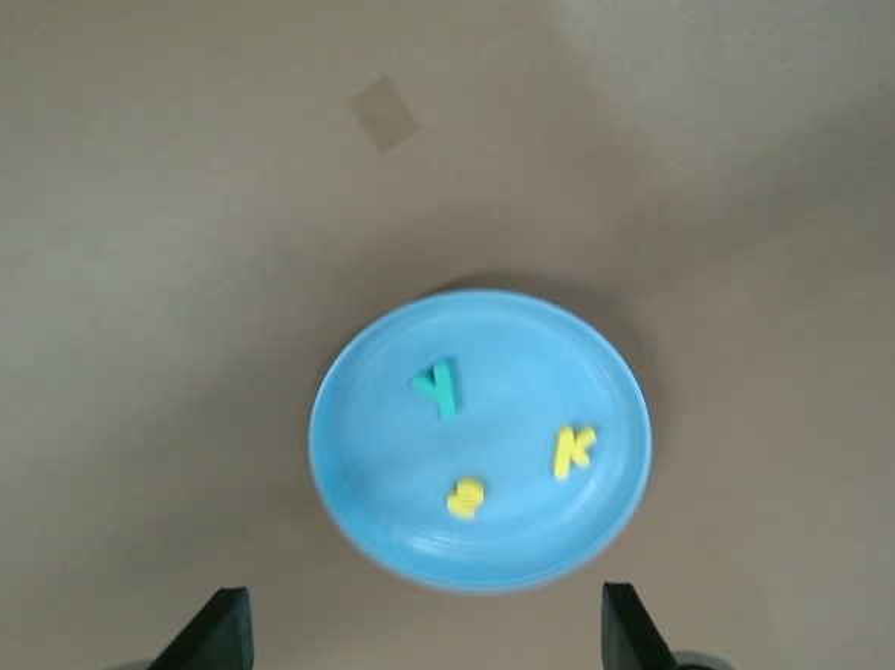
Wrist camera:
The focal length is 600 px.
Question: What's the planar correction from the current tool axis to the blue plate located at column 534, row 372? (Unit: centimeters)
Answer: 5 centimeters right, then 5 centimeters up

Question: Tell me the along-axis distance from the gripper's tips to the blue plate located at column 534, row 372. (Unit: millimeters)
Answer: 184 millimeters

